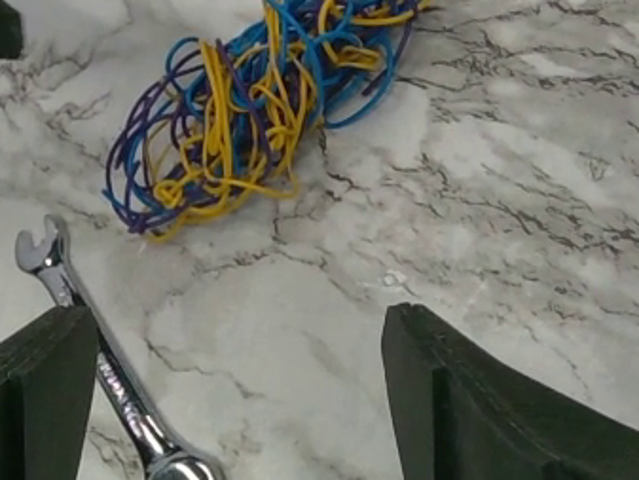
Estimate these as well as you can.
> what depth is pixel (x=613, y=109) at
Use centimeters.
Approximately 22.6 centimeters
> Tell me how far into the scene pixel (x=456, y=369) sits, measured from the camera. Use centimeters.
Approximately 10.6 centimeters
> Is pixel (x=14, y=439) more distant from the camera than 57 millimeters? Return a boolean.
True
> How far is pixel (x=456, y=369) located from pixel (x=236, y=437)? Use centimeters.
Approximately 15.2 centimeters
